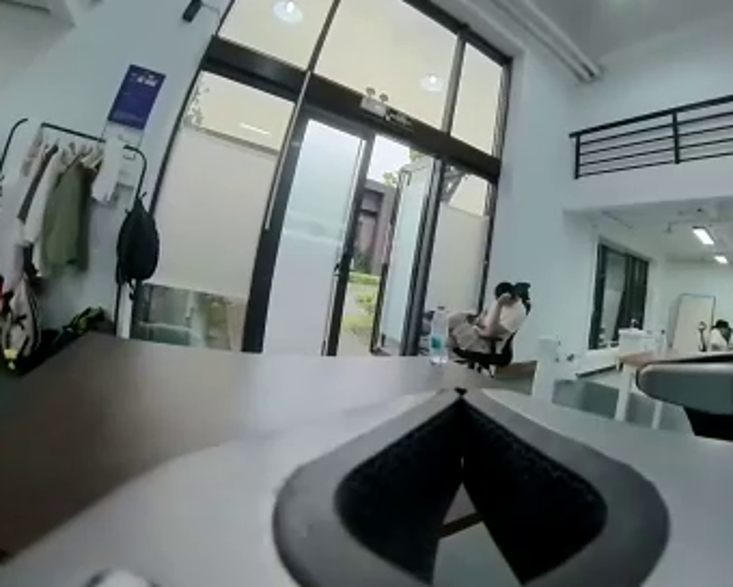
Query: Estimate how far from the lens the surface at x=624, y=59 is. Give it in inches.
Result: 119.8 in.
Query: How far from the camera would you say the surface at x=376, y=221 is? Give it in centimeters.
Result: 359.7 cm.
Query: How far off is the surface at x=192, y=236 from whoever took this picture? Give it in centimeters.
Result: 260.0 cm.
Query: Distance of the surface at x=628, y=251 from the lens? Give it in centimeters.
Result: 527.7 cm.
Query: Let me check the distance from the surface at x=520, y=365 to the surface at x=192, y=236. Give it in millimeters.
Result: 3814 mm.
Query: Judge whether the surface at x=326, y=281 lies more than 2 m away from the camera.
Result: Yes.
